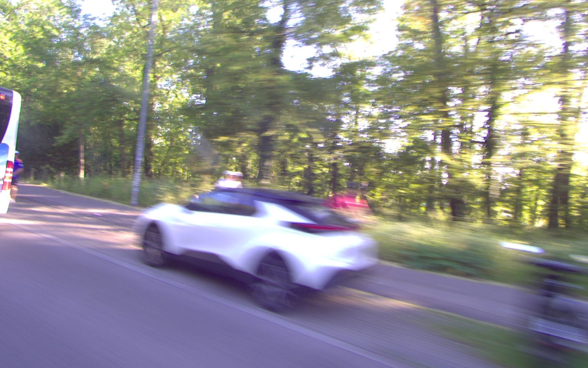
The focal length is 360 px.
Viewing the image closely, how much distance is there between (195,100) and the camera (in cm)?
1413

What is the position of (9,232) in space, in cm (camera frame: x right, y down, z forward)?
(-625, 102, 762)

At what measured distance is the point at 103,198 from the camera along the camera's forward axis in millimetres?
15679

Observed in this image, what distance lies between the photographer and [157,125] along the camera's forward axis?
52.1 ft

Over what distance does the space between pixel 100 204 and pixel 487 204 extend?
16.4 metres

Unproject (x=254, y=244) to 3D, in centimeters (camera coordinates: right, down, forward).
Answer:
(-55, 81, 493)

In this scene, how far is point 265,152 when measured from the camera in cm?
1283

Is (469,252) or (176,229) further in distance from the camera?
(469,252)

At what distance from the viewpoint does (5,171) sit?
6551 millimetres

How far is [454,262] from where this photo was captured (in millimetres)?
8180

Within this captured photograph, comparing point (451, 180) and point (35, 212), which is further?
point (451, 180)

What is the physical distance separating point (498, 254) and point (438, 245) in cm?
126

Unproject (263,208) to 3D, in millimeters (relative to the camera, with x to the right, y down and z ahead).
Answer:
(-434, 335, 5038)

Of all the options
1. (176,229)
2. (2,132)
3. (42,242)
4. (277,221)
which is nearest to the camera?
(277,221)

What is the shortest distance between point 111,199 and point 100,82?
16.0 ft

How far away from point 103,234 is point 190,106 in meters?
5.58

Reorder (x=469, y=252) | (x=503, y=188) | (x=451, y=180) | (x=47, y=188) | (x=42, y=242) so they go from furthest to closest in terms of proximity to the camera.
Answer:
(x=503, y=188), (x=47, y=188), (x=451, y=180), (x=469, y=252), (x=42, y=242)

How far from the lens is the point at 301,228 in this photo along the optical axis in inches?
186

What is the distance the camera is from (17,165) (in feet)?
22.0

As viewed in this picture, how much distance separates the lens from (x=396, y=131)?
547 inches

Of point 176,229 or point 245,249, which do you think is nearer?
point 245,249

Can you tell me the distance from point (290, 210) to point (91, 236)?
19.2 ft

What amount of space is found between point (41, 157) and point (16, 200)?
17880 mm
